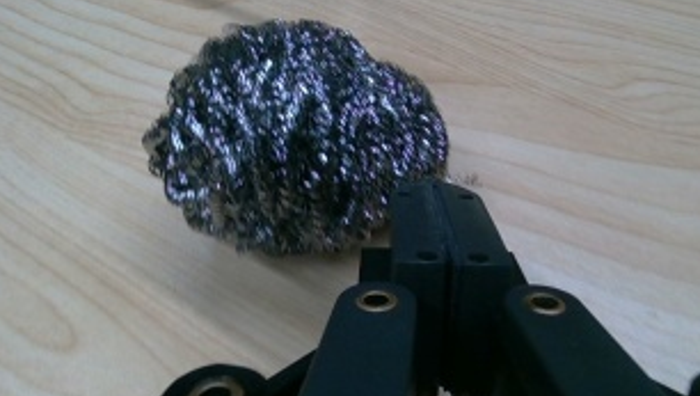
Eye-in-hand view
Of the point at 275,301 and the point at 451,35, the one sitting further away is the point at 451,35.
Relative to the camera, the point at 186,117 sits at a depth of 10.6 cm.
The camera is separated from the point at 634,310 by 12.0 cm.
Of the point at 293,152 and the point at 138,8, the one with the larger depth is the point at 138,8.
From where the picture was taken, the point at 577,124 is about 15.6 cm away.
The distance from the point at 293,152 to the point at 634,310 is 9.3 cm.
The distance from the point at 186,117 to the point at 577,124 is 11.8 cm.
